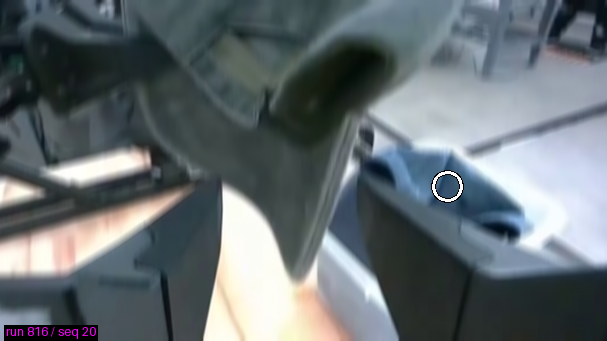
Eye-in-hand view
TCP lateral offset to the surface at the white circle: Right: 0.226 m.
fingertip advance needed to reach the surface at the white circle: 0.328 m.
